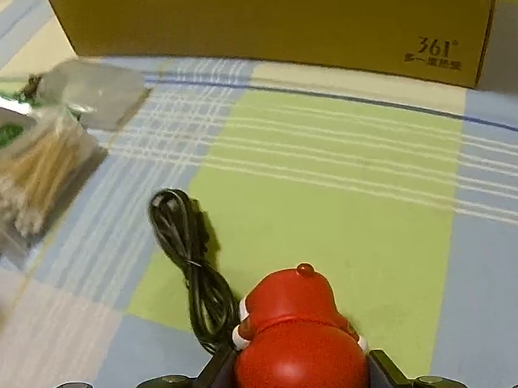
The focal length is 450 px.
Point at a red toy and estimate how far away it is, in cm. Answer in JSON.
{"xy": [300, 369], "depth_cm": 11.9}
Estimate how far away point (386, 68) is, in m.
0.280
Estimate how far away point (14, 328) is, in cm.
21.3
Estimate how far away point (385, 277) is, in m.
0.212
